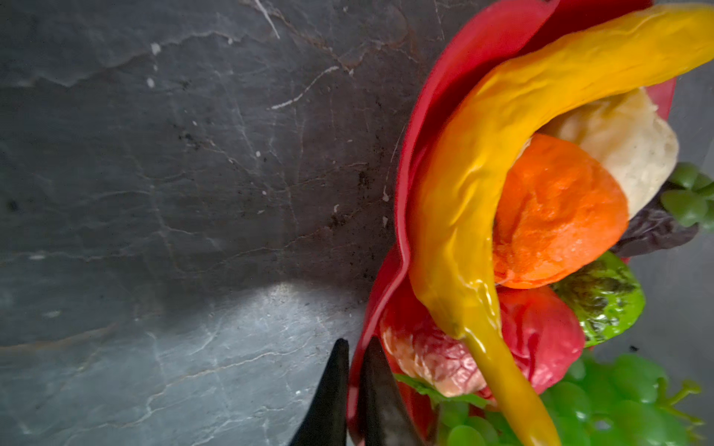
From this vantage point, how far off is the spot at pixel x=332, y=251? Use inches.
4.9 inches.
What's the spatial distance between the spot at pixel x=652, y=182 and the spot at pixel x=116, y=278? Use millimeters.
212 millimeters.
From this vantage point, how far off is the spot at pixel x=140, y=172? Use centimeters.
8.3 centimeters.
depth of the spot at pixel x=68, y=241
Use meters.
0.079 meters.
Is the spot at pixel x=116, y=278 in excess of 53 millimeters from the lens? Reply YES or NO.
YES.
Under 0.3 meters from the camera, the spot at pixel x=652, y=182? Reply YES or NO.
YES.
